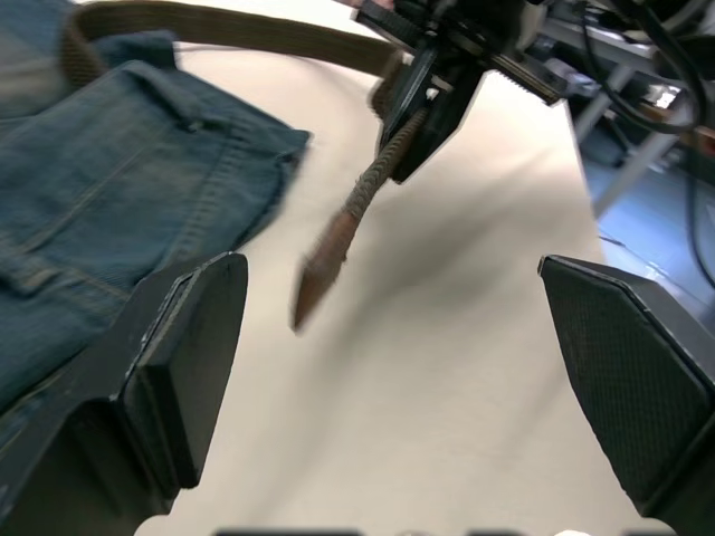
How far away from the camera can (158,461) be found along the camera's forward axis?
0.202ft

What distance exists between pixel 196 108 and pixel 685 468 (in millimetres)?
338

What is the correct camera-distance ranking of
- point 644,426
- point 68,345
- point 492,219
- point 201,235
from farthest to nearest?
point 492,219
point 201,235
point 68,345
point 644,426

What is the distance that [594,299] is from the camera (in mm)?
80

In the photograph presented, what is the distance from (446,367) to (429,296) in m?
0.048

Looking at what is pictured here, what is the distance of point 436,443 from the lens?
200 millimetres

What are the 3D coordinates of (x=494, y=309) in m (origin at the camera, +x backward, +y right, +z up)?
(-0.268, 0.083, -0.026)

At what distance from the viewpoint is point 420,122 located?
0.220 metres

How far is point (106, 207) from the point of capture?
244 mm

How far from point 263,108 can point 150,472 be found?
1.156ft

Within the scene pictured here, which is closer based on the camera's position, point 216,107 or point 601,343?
point 601,343

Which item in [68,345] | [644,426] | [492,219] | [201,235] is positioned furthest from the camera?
[492,219]

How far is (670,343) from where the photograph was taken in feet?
0.203

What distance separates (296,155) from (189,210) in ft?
0.328

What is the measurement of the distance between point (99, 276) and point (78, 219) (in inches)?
1.75

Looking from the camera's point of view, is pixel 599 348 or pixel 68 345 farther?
pixel 68 345

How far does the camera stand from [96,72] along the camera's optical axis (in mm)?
302

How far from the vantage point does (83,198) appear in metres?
0.243

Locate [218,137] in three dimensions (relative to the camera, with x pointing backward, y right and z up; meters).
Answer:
(-0.314, -0.100, 0.093)

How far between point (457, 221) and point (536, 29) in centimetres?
13.5

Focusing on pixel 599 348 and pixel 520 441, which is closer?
pixel 599 348

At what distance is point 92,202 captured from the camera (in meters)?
0.243

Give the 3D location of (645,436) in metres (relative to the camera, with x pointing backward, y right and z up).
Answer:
(-0.066, 0.044, -0.026)
